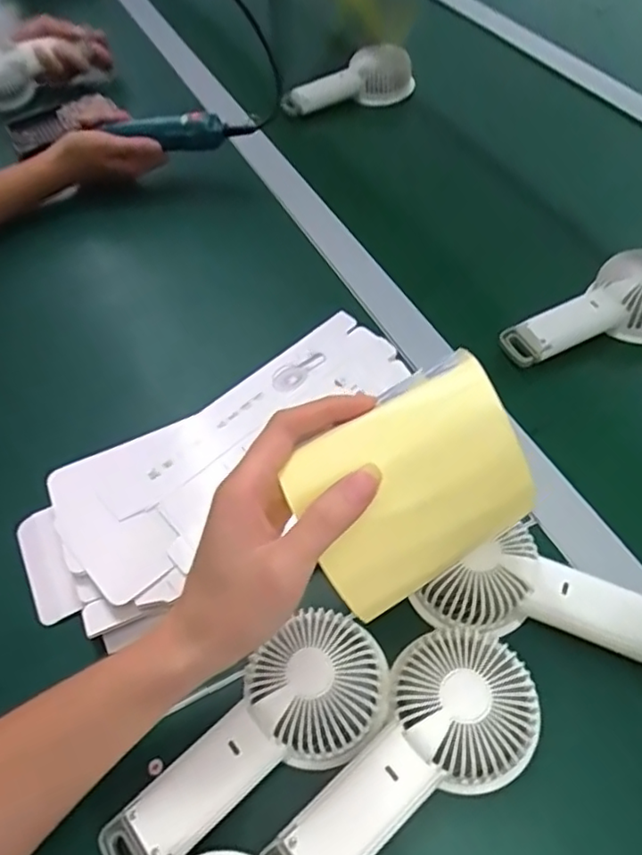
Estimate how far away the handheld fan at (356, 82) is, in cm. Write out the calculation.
Edges: (281, 101), (415, 82)
True size ≈ 17.0 cm
Size in the image = √((415 − 281)² + (101 − 82)²) = 135 px
Focal length ≈ 620 px
Distance = focal length × true size ÷ size in the image = 620 × 17.0 ÷ 135 = 78.1 cm
